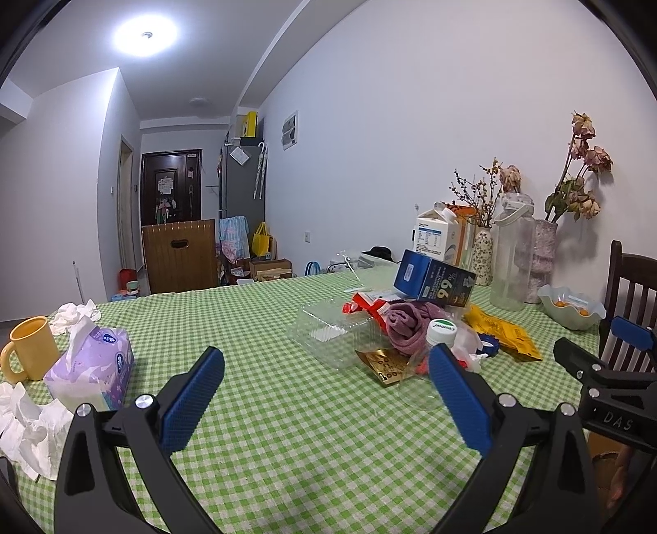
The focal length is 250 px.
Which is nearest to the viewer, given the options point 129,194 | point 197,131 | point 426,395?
point 426,395

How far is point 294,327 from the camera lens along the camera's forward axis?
17.37 inches

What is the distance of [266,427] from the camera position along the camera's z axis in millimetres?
221

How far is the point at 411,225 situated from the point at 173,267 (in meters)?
1.156

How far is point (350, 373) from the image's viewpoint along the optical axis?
0.321 meters

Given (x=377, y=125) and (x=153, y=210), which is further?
(x=153, y=210)

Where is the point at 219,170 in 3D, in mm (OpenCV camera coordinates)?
(-1383, -1380, 2855)

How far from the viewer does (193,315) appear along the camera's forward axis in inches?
18.64

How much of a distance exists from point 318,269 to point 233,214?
157.1 centimetres

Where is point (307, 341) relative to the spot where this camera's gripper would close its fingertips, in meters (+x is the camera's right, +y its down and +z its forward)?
(-0.028, 0.064, 0.249)

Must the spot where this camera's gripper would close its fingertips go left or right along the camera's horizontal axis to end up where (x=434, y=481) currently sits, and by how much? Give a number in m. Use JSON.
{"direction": "right", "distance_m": 0.094}

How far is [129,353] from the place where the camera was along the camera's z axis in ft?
0.869

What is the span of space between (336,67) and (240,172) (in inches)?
70.23

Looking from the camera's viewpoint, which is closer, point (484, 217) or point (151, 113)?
point (484, 217)

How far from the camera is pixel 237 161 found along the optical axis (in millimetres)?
2686

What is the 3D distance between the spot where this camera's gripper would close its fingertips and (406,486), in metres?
0.157

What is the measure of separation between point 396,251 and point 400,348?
95.4cm

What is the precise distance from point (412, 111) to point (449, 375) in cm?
125.4

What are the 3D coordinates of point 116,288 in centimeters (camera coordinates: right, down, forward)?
(-243.6, 13.4, 217.9)

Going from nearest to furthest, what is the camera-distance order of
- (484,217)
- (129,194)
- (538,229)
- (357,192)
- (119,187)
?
1. (538,229)
2. (484,217)
3. (357,192)
4. (119,187)
5. (129,194)

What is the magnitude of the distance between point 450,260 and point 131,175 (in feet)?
14.167

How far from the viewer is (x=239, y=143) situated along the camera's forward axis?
2.695 meters

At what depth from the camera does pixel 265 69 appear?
200.8 centimetres

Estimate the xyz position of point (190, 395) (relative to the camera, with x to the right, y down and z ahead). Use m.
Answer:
(-0.049, 0.043, 0.075)

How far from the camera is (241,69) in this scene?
2.105 meters

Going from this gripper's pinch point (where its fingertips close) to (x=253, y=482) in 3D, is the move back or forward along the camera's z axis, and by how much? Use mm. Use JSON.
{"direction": "forward", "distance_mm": 22}
